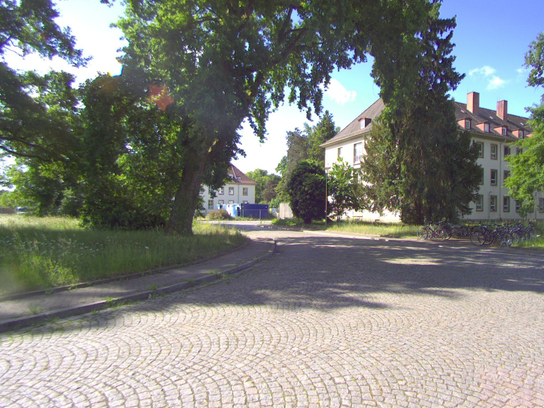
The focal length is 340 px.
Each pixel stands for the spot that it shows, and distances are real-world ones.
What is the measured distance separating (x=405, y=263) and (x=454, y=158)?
73.8 ft

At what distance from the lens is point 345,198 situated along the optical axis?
36.4 meters

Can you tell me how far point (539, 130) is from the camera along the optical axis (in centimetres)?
3263

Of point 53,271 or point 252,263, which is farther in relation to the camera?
point 252,263

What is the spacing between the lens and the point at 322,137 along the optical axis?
58643 mm

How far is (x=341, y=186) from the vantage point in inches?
1314

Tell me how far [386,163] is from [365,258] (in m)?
18.8

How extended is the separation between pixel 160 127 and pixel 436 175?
22.8m

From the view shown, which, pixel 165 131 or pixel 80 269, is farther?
pixel 165 131

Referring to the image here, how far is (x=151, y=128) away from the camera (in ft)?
62.0

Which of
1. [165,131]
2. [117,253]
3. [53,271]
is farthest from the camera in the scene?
[165,131]

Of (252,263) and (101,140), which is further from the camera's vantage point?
(101,140)

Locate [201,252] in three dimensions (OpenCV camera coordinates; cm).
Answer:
(-228, 150, 1126)

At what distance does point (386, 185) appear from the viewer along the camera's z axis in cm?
2678

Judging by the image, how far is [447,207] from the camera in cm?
2602

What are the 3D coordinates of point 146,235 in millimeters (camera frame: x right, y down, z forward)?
(-5077, 1229, 14182)

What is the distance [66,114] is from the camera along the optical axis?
21.3 meters

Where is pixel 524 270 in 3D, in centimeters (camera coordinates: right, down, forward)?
(641, 162, 837)

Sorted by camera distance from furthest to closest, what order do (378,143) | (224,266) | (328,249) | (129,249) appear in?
(378,143) > (328,249) > (129,249) > (224,266)

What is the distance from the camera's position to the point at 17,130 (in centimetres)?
2099

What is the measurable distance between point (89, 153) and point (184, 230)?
16.8 ft

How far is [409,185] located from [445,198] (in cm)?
275

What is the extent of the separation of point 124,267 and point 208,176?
3871 mm
